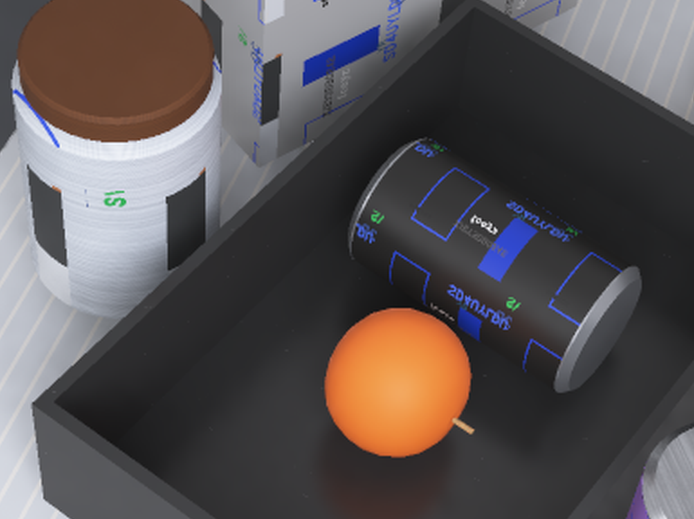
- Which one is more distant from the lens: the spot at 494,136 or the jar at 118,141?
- The spot at 494,136.
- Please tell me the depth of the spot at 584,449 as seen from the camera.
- Roughly 0.841 metres.
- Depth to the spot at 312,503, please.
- Roughly 0.817 metres.
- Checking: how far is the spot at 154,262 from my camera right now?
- Roughly 0.836 metres.
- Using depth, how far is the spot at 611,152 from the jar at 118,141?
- Roughly 0.256 metres.
